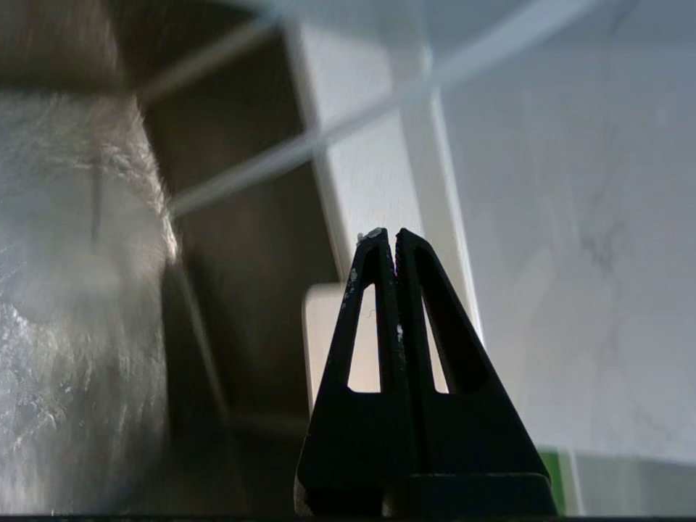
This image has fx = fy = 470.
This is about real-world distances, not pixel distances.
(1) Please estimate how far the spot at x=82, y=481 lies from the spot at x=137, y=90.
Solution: 35.4 cm
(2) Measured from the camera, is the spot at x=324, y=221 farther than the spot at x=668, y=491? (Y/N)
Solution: N
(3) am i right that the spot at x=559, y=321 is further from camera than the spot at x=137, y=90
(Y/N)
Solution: Y
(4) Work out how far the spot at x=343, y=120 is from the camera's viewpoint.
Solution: 47.0 cm
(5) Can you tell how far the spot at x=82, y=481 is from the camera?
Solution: 41.6 cm
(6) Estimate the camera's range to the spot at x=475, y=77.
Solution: 48.6 cm
